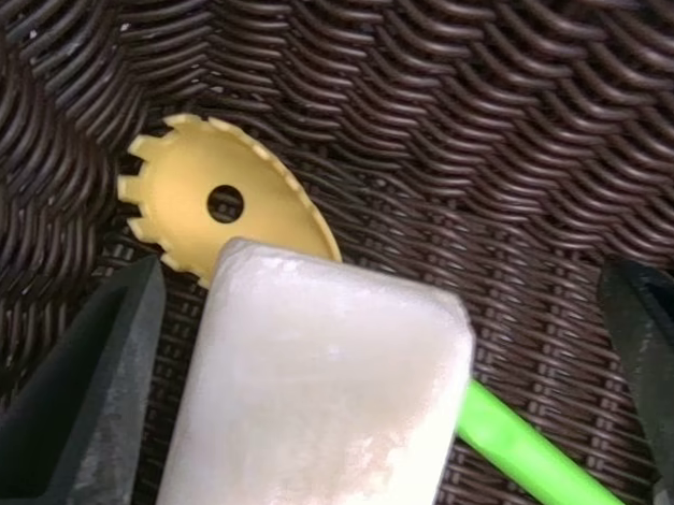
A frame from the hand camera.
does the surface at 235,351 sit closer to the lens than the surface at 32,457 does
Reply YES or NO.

NO.

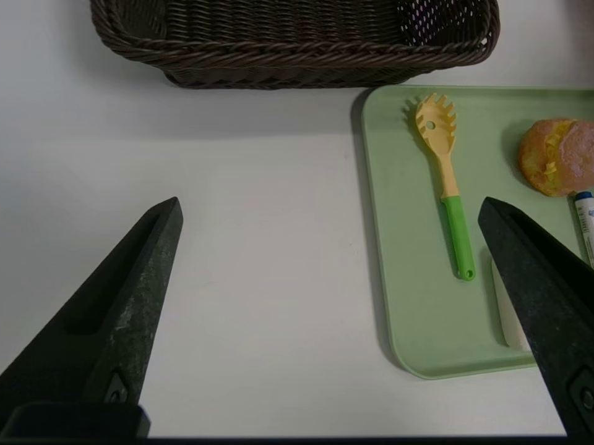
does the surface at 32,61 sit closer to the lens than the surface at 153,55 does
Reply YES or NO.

NO.

